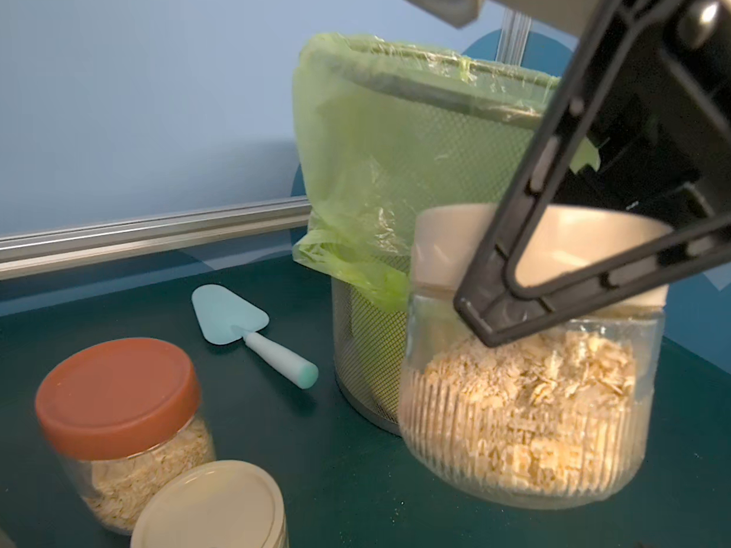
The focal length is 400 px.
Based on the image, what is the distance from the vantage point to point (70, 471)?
238 millimetres

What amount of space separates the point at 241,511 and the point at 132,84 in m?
0.407

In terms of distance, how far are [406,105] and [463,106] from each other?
0.031 meters

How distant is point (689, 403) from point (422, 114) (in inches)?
18.90

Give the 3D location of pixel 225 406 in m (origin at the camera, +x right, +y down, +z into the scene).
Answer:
(-0.125, 0.115, 0.375)

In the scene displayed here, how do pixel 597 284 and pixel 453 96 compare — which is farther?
pixel 453 96

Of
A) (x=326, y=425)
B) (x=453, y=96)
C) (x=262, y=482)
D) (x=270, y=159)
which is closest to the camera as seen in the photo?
(x=453, y=96)

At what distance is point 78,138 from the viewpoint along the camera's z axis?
0.452 meters

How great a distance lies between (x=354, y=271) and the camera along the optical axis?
0.287 metres

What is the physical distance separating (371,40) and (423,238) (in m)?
0.307

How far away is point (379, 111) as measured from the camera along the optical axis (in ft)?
0.766

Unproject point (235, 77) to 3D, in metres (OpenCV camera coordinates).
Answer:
(-0.141, -0.204, 0.509)

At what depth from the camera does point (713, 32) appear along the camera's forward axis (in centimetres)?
6.6

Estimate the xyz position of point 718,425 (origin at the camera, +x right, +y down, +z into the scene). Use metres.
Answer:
(0.421, 0.167, 0.398)

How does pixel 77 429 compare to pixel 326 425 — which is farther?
pixel 326 425

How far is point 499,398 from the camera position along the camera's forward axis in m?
0.095

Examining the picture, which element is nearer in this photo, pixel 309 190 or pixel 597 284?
pixel 597 284

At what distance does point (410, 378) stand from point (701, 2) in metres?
0.096

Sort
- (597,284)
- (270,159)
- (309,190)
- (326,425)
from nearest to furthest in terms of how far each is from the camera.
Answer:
(597,284), (309,190), (326,425), (270,159)

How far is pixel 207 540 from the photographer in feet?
0.708

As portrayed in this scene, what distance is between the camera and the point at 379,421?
361 millimetres

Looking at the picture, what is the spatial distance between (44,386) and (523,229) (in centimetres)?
27.0

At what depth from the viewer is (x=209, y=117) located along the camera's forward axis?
1.678ft
